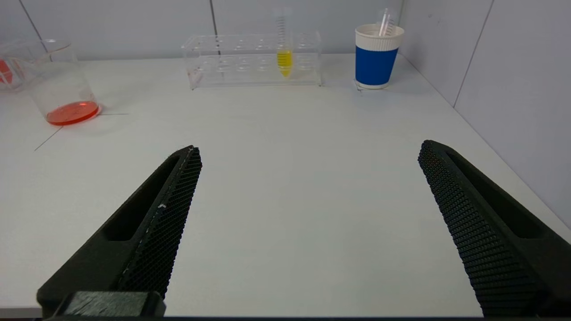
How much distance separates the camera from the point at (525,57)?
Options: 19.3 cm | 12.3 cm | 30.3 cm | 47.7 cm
30.3 cm
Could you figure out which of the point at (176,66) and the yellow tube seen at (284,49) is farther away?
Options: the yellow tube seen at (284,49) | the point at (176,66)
the point at (176,66)
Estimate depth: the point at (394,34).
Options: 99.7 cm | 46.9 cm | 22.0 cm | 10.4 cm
46.9 cm
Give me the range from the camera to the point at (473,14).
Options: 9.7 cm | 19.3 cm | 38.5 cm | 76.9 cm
38.5 cm
